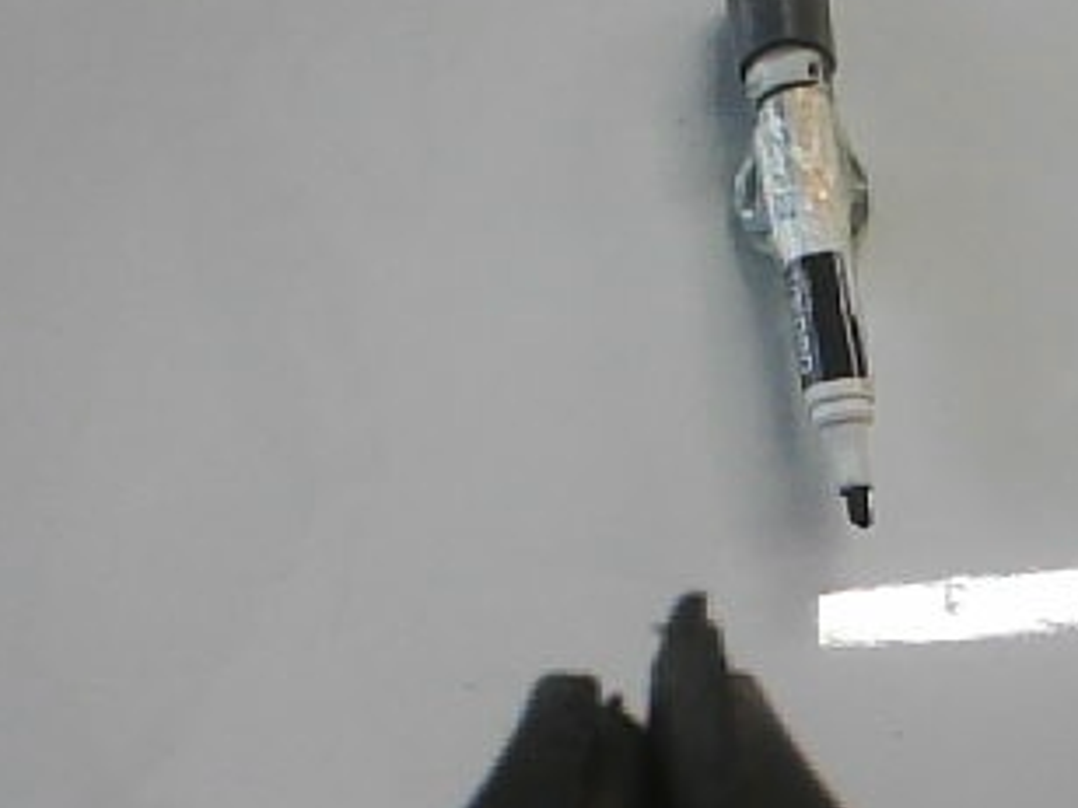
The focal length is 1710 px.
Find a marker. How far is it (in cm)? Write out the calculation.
Pixel: (803, 187)
Opposite edges: (747, 228), (863, 223)
Apparent size = sqrt((863 - 747)^2 + (228 - 223)^2) = 116 px
Real size: about 2.6 cm
Depth = focal length * real size / apparent size = 1710 * 2.6 / 116 = 38.3 cm
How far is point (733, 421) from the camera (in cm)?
38.4
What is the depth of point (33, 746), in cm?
37.4
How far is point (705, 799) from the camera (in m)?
0.102
